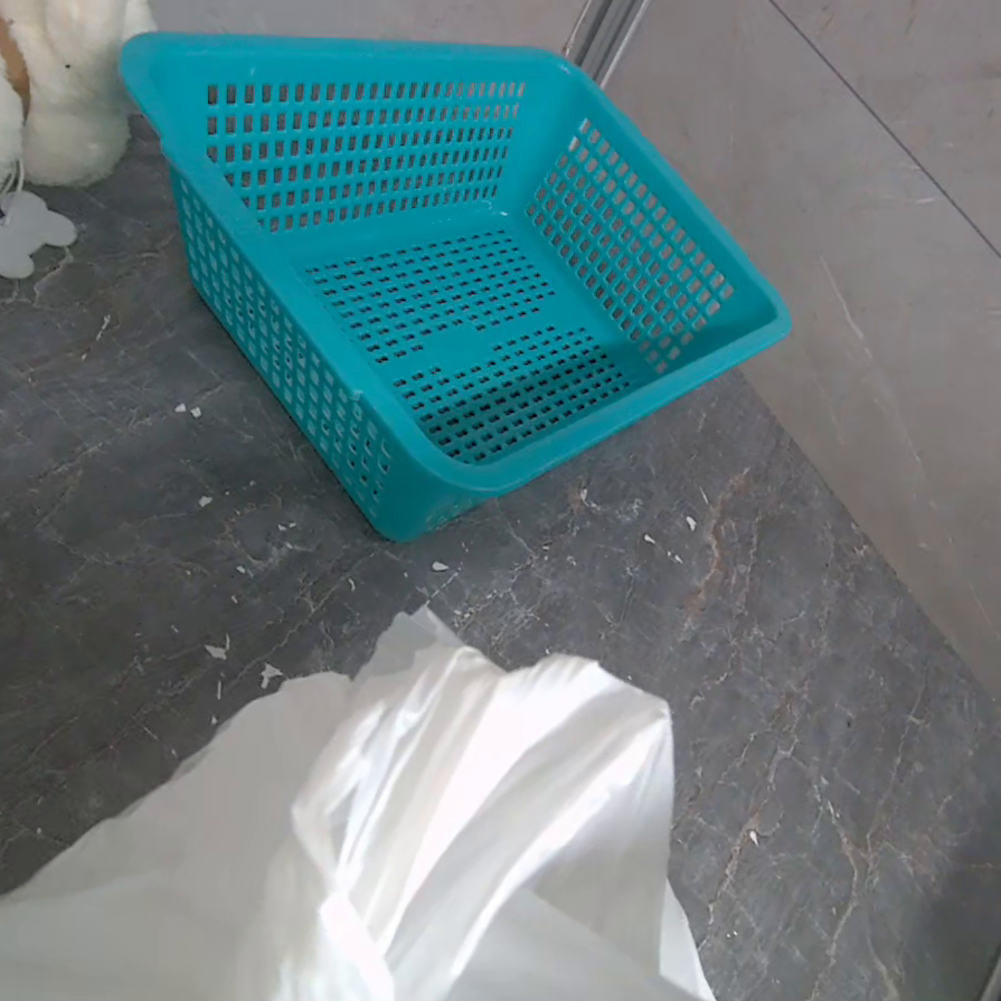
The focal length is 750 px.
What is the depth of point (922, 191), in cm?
59.3
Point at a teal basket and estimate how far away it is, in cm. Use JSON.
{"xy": [468, 276], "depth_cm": 54.5}
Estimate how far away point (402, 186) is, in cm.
51.1
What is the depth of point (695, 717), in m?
0.45
